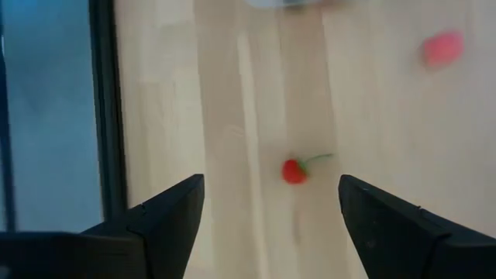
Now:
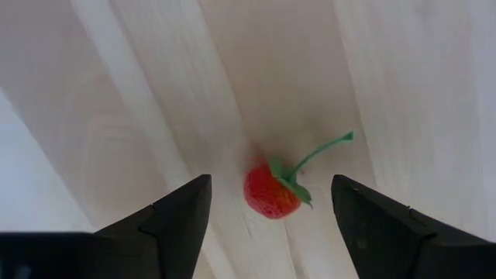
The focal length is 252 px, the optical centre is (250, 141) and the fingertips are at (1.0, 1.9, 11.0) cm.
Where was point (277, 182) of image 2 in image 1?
[299, 167]
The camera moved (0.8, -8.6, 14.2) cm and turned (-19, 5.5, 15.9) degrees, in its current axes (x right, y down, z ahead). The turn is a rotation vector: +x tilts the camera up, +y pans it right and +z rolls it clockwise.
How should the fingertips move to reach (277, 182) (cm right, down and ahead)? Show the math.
In image 1: (299, 167)
Lens distortion: small
Corrected for the turn = (299, 167) rotated by (19, -5.5, -15.9) degrees = (269, 72)
Shift in y = 72 - 182 = -110 px
Pixels from centre = 72 - 141 = -69 px
Depth = (focal length · move down - pixels from centre · move ahead) / shift = (252 · (-8.6) - (-69) · 14.2) / (-110) = (-2167.2 - (-979.8)) / (-110) = -1187.4 / (-110) = 10.8 cm
Right of the camera = (x - centre x) · depth / focal length = (277 - 250) · 10.8 / 252 = 1.2 cm
Down from the camera = (y - centre y) · depth / focal length = (182 - 141) · 10.8 / 252 = 1.8 cm
Offset = (right, down, depth) - fingertips = (1.2, 1.8, 10.8) - (1.0, 1.9, 11.0) = (0.2, -0.1, -0.2) cm
Between the fingers? yes
